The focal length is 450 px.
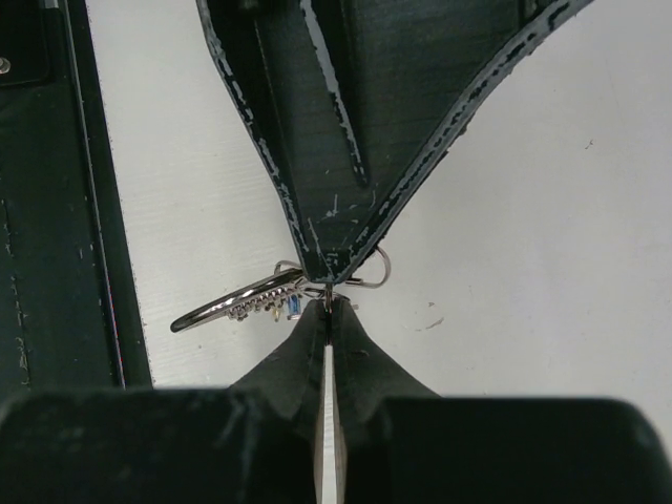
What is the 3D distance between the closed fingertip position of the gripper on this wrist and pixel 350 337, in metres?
0.041

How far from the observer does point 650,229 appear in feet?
1.320

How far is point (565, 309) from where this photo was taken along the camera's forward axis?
0.387 metres

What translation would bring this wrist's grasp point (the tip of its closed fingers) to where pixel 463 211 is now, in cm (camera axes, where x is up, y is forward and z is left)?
(5.4, 23.8, -11.1)

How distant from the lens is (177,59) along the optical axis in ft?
1.245

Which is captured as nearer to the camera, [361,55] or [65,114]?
[361,55]

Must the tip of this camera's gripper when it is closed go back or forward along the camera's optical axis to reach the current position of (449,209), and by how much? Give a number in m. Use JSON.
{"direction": "forward", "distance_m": 0.238}

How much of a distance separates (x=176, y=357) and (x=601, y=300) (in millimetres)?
359

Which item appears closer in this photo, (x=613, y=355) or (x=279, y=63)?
(x=279, y=63)

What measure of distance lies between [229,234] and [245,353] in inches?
3.78

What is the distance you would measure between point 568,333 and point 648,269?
9.5 cm

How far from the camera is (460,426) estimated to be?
0.104ft

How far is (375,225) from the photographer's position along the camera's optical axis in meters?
0.117

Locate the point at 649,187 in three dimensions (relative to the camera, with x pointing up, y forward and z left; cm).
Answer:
(5.8, 40.7, -28.2)

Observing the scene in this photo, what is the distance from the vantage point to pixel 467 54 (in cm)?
9.0

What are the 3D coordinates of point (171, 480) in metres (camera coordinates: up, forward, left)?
(-0.015, 0.029, 0.011)

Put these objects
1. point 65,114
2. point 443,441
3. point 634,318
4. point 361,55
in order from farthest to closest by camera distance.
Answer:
point 634,318 > point 65,114 > point 361,55 > point 443,441

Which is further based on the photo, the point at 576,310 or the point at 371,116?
the point at 576,310

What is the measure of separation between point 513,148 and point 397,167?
0.330 m

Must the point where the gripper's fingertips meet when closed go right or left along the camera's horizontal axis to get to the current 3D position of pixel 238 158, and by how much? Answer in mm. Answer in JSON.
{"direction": "left", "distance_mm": 78}

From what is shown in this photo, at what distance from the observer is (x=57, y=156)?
36.2 centimetres

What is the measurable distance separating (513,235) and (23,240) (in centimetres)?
40.1

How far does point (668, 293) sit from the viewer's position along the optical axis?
0.398 metres

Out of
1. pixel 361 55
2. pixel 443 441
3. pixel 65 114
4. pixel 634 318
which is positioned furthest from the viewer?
pixel 634 318

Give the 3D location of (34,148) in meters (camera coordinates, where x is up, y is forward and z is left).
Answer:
(0.083, 0.361, 0.243)

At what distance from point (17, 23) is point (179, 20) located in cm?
12.7

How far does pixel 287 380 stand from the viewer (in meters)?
0.082
